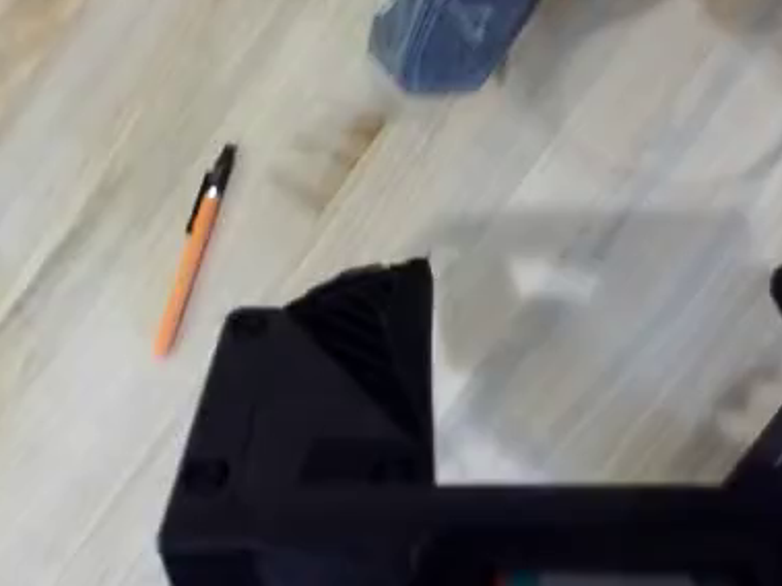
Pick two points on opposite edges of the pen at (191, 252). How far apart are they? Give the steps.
True size ≈ 14.0 cm
Opposite edges: (158, 353), (227, 145)
Size in pixels = √((227 - 158)² + (353 - 145)²) = 219 px
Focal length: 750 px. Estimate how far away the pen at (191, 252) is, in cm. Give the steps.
Distance = focal length × true size / size in pixels = 750 × 14.0 / 219 = 47.9 cm
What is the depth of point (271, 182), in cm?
48.3
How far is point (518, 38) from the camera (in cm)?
46.5
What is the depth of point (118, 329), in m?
0.493
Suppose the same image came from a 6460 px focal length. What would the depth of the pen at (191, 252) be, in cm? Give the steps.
Distance = focal length × true size / size in pixels = 6460 × 14.0 / 219 = 413.0 cm
